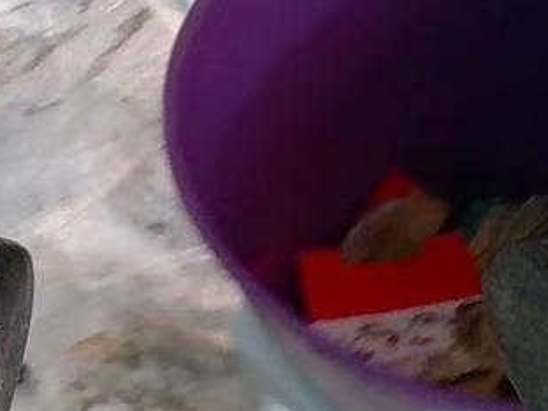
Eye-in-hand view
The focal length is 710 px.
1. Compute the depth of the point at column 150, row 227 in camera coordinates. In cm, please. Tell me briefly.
Depth: 95.5 cm.
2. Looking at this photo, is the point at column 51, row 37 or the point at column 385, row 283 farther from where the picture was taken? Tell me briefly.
The point at column 51, row 37, it's more distant.
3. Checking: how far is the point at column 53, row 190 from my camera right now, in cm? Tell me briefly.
Somewhere near 101.3 cm.
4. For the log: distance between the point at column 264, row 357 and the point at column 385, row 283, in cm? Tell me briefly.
It comes to 12.2 cm.
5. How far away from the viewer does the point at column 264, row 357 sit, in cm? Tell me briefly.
That's 54.7 cm.
